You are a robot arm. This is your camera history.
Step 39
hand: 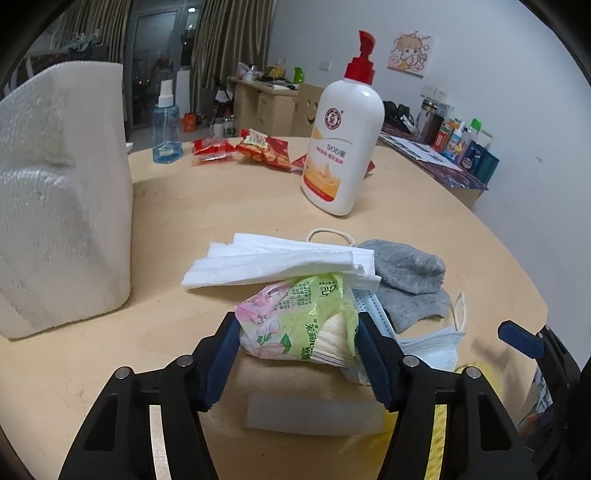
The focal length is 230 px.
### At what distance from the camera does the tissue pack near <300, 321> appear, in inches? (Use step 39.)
4.0 inches

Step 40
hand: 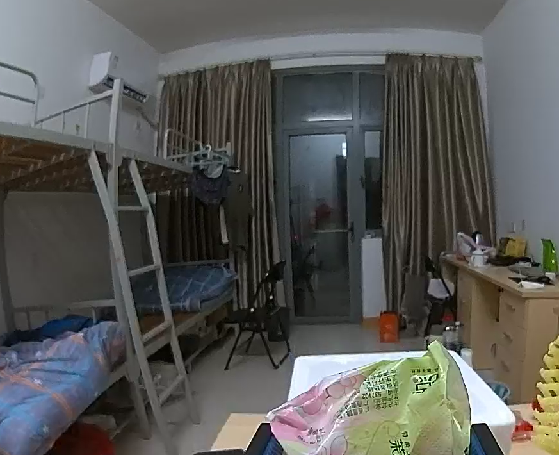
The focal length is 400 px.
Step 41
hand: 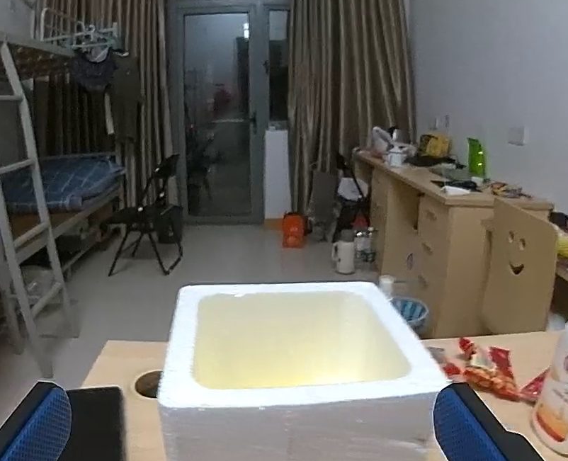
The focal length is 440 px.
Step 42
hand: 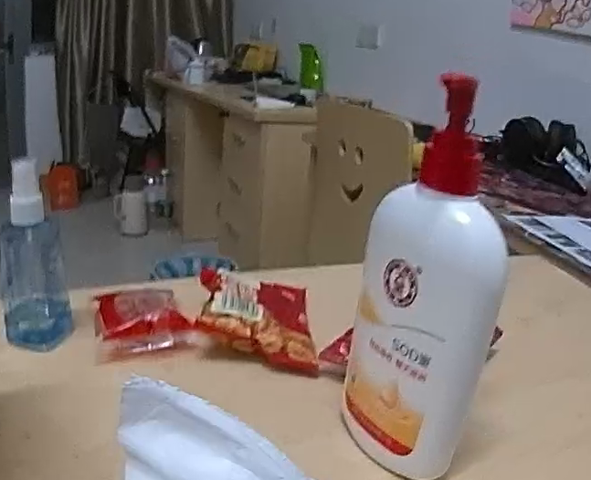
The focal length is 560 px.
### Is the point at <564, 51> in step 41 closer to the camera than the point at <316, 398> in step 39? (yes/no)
no

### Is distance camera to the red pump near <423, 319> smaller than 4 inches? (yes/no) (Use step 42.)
no

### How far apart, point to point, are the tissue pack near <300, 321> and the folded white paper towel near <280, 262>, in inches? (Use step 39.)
1.3 inches

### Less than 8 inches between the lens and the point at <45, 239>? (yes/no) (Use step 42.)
no

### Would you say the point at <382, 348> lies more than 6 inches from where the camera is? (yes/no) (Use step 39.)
no

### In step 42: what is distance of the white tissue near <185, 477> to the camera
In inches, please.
4.5 inches

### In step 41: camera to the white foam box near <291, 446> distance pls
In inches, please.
9.3 inches

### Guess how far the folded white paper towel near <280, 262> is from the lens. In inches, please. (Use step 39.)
4.6 inches

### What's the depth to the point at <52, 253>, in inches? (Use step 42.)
13.5 inches

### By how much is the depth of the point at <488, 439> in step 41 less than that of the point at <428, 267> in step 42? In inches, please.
6.2 inches

